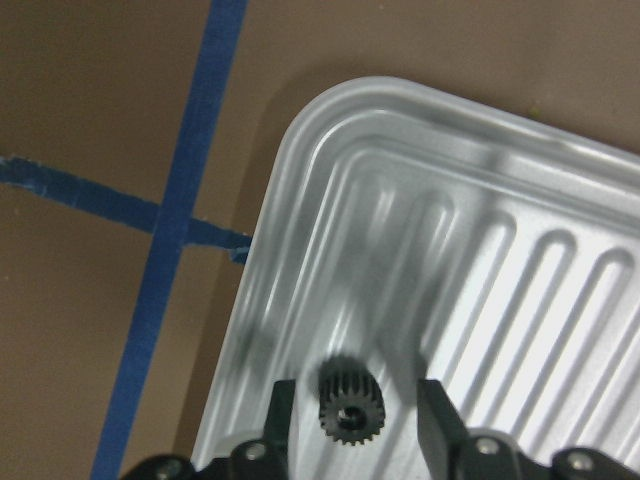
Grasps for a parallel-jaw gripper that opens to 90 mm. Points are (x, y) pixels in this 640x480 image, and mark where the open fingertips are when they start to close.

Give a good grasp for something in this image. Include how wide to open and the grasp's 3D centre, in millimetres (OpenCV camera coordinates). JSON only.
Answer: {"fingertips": [[285, 402], [415, 395]], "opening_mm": 44, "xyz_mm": [9, 53, 156]}

